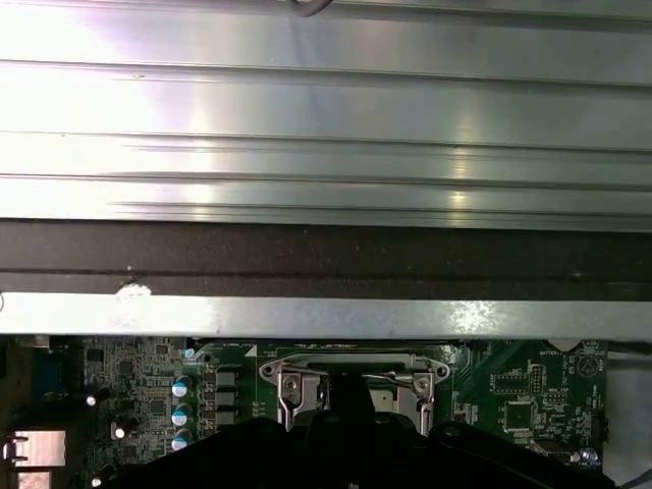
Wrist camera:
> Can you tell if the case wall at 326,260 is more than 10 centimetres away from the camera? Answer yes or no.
no
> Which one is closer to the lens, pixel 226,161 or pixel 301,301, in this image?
pixel 301,301
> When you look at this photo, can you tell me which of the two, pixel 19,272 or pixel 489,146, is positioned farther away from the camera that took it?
pixel 489,146
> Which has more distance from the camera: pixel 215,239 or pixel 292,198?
pixel 292,198
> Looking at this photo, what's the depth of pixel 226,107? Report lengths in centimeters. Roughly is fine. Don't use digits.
twenty-four centimetres
